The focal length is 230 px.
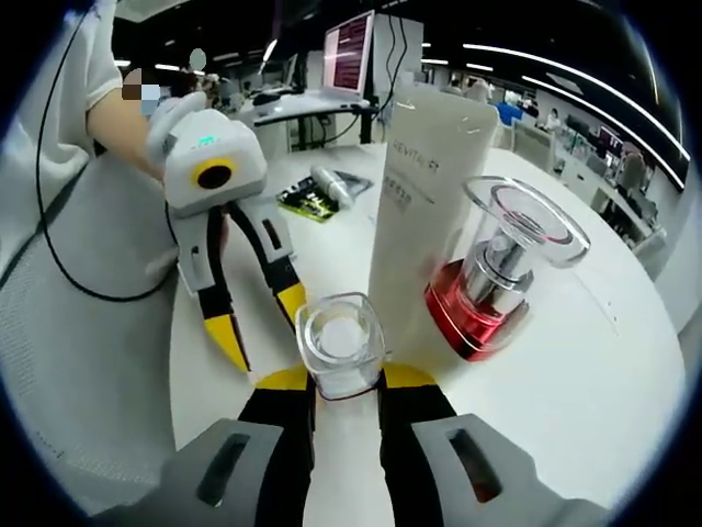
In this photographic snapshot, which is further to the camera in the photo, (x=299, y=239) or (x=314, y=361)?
(x=299, y=239)

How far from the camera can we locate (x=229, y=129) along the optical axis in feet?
0.360

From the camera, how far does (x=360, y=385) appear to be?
86mm

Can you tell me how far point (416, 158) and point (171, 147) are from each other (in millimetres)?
144

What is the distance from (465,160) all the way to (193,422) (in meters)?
0.248

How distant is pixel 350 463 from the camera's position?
0.406ft

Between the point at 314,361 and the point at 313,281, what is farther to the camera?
the point at 313,281

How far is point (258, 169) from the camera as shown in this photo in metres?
0.142

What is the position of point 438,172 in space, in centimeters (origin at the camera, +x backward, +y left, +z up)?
(-7.1, -3.1, 3.2)

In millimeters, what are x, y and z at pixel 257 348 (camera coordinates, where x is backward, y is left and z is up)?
(-191, 82, -76)

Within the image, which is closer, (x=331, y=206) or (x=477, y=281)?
(x=477, y=281)

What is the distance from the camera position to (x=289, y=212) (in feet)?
1.132

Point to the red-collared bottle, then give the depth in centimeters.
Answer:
(499,275), 5.6 centimeters

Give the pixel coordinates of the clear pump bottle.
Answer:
[339,343]

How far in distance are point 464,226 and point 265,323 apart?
0.642ft

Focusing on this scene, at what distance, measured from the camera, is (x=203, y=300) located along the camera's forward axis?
0.482 ft

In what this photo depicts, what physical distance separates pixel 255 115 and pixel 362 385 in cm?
56.4

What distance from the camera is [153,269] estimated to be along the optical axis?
0.873 ft

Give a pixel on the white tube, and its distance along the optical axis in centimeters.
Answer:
[422, 198], 8.2 centimeters

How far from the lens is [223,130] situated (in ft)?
0.354
